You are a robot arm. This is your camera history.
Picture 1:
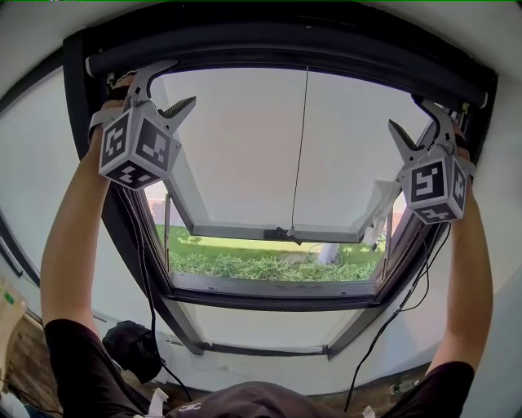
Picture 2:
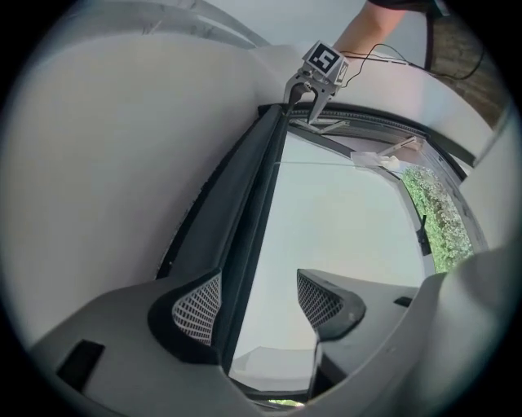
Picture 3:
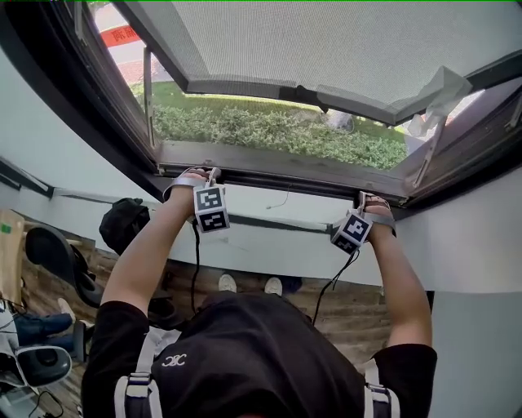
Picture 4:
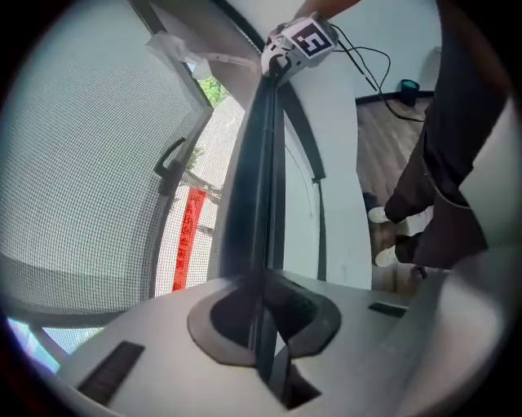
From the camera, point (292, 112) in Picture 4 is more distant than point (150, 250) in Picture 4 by 0.244 metres.
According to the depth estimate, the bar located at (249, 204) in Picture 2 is 0.172 metres from the camera.
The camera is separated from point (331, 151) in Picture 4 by 0.672 metres.
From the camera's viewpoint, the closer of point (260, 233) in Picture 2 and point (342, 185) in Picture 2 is point (260, 233) in Picture 2.
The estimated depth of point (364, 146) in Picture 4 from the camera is 0.868 metres.
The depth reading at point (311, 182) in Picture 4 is 0.943 metres.
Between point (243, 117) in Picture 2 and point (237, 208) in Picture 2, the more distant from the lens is point (243, 117) in Picture 2.
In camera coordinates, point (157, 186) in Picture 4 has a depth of 0.284 metres.
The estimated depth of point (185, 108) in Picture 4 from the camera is 0.345 metres.
